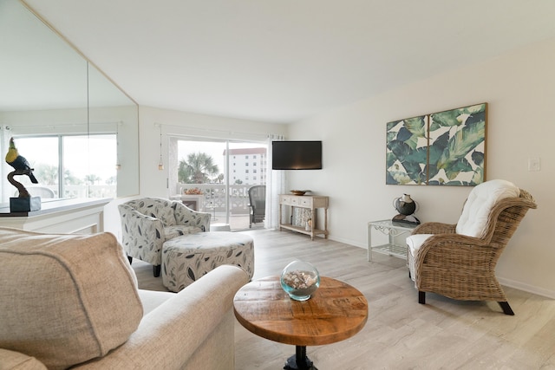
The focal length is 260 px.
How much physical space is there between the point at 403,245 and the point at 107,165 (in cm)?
400

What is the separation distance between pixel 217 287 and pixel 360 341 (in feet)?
3.88

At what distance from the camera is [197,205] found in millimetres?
4914

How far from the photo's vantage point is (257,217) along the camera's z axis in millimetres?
5531

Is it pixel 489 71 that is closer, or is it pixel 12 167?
pixel 12 167

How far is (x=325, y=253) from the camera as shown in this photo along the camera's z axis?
3713 mm

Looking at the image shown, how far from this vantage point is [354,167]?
4164mm

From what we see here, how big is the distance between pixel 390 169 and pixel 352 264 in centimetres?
138

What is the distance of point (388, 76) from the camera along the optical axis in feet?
10.2

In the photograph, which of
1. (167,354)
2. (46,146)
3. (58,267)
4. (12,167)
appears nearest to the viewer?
(58,267)

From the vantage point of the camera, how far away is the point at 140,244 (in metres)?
2.88

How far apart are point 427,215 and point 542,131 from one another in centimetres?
132

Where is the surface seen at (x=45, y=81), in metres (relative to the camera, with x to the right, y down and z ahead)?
(-1.88, -0.84, 2.15)

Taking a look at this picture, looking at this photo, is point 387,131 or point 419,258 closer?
point 419,258

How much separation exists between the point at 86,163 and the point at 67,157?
471 mm

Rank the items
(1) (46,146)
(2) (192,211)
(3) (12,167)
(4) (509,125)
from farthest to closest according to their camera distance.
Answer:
(2) (192,211) > (4) (509,125) > (1) (46,146) > (3) (12,167)

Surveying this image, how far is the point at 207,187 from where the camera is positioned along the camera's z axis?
5.12 m

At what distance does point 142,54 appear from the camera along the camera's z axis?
2535 mm

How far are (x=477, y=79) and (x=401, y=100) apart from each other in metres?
0.84

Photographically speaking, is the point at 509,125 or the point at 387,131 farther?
the point at 387,131

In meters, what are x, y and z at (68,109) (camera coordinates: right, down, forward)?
(-1.90, -0.69, 2.41)

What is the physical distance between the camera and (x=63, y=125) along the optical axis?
232 centimetres

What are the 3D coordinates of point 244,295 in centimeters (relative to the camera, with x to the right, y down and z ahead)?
(-16, 53, 127)
